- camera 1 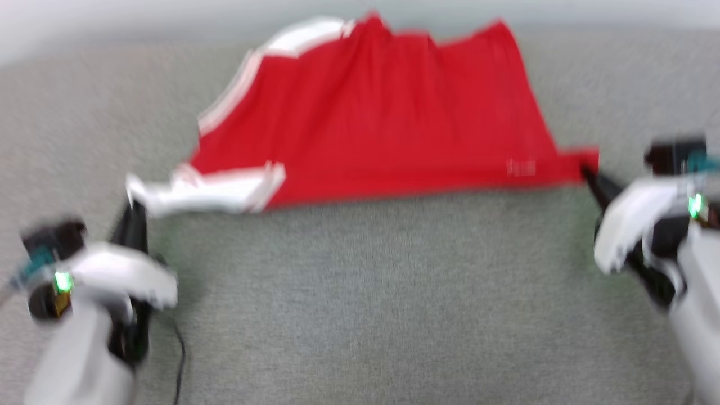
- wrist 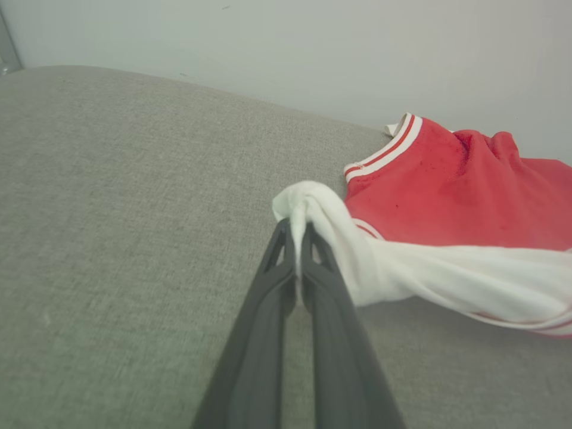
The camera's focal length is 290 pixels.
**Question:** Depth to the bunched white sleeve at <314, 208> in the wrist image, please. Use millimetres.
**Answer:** 90mm.

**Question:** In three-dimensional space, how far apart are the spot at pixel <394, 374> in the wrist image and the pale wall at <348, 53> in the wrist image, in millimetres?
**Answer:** 431mm.

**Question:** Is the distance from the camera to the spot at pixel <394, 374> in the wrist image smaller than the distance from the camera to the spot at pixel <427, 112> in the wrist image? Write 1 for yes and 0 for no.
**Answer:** 1

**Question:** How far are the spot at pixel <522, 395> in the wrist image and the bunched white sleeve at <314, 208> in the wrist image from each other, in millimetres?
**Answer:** 151mm.

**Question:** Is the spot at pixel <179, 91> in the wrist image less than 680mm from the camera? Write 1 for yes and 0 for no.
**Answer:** 1

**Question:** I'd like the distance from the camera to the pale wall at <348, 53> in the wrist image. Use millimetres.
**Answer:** 424mm.

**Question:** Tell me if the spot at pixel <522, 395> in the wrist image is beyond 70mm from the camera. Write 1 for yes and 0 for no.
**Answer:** 1

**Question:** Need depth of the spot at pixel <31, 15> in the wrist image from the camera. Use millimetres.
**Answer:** 459mm.

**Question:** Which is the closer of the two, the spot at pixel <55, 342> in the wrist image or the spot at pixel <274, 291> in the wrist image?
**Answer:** The spot at pixel <274, 291> in the wrist image.

